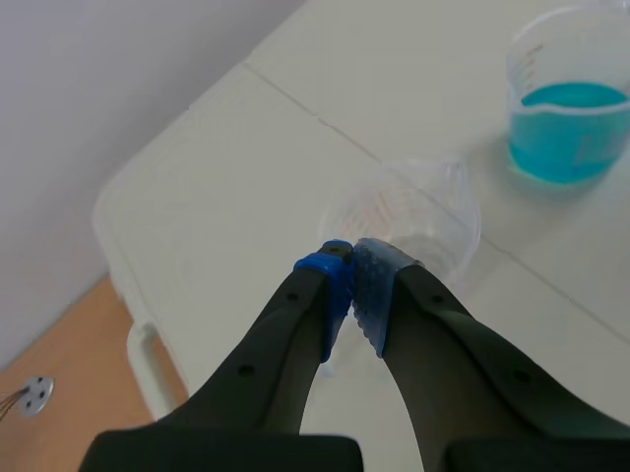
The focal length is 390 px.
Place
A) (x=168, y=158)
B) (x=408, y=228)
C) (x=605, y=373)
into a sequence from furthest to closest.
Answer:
(x=168, y=158) → (x=408, y=228) → (x=605, y=373)

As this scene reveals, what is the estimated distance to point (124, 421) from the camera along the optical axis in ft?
1.953

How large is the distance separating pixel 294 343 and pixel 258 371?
0.036 feet

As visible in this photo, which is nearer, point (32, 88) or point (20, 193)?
point (32, 88)

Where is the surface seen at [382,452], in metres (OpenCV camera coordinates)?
(0.043, 0.141, 0.258)

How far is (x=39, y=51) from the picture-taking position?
0.492 metres

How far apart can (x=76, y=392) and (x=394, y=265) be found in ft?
2.453

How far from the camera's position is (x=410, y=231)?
32.1 cm

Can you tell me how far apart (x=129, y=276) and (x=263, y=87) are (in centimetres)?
27.2

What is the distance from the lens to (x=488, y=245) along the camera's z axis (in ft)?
0.958

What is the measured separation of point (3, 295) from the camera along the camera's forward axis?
65.9cm

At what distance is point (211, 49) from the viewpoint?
2.035 ft

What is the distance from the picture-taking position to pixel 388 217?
33.5cm

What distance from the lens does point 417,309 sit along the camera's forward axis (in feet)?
0.278

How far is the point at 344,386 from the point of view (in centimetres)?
28.6

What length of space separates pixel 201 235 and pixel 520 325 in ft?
0.995

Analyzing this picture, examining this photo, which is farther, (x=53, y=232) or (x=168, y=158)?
(x=53, y=232)

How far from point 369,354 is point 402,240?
0.096 metres

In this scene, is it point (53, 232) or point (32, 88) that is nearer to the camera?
point (32, 88)

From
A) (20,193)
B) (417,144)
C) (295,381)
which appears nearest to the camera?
(295,381)

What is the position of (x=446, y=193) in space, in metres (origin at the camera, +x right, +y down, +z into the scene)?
(0.108, -0.042, 0.325)

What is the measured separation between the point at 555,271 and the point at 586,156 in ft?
0.267

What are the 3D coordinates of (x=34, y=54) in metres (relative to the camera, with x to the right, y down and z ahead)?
(-0.363, -0.243, 0.491)
